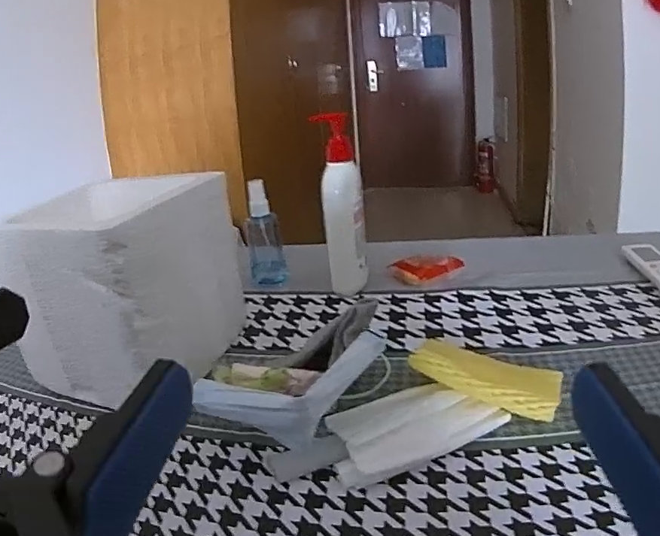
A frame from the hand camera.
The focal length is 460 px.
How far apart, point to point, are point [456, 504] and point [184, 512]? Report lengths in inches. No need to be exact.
7 inches
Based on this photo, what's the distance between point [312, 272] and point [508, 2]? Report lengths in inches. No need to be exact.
113 inches
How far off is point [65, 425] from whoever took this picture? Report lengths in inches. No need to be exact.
13 inches
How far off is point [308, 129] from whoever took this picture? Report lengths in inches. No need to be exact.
95 inches
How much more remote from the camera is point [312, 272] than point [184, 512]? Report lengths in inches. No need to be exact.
13 inches
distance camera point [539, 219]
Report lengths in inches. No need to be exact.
109 inches
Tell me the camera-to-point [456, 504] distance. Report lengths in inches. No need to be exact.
10 inches
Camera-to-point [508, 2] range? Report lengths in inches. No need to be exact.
99 inches
